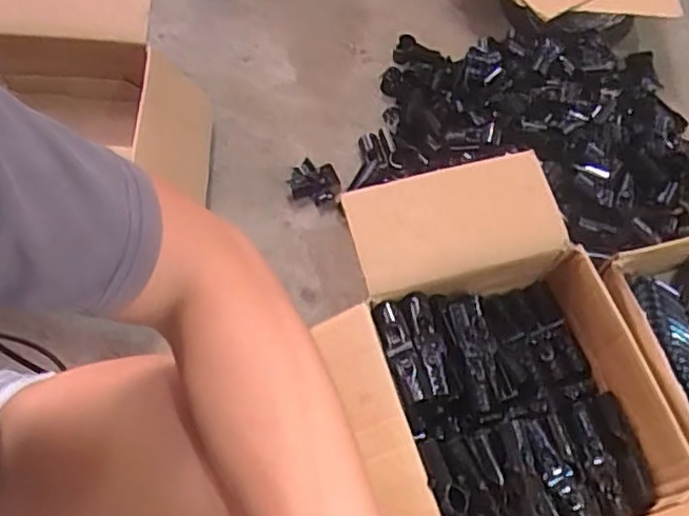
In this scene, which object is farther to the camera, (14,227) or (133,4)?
(133,4)

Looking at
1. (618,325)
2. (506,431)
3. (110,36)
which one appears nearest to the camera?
(506,431)

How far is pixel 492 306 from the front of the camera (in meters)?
0.90

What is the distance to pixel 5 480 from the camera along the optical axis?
0.47 m

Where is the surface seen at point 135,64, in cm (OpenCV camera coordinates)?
(-29.9, -27.7, 94.9)

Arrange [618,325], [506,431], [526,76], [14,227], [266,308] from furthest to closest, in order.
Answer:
[526,76]
[618,325]
[506,431]
[266,308]
[14,227]

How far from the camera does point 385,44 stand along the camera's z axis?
111.2 cm

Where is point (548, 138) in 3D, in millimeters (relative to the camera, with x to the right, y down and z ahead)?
(299, -175, 972)

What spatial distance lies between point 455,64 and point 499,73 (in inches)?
4.07

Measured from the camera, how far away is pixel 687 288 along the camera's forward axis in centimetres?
90.1

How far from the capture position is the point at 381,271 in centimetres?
78.7

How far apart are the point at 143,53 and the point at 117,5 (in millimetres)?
89

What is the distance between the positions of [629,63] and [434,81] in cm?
35.9

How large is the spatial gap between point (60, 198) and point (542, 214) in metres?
0.64

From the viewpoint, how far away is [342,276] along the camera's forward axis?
0.93 metres

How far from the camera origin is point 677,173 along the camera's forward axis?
980 mm

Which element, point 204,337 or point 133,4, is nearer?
point 204,337

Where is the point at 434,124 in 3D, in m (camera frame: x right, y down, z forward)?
(0.136, -0.201, 1.002)

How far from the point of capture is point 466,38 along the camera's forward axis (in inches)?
43.30

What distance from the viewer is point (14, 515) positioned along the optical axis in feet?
1.55

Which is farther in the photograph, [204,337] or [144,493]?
[144,493]

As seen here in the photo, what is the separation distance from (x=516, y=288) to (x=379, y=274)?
0.22 metres

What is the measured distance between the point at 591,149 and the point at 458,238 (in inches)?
11.56
